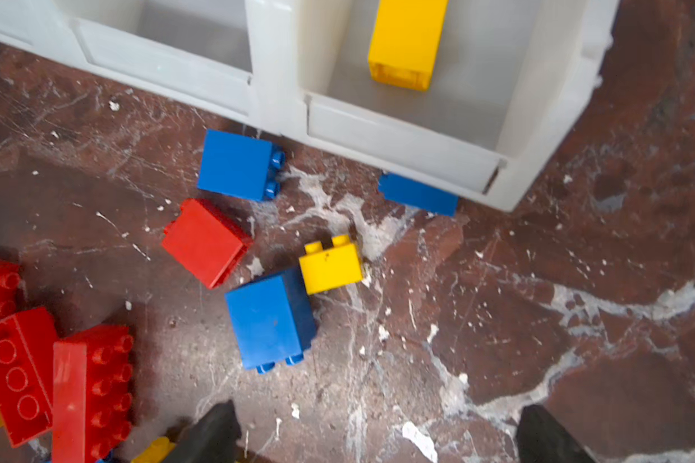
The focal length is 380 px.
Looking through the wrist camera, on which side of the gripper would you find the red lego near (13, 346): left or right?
left
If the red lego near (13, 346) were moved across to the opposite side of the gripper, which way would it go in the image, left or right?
right
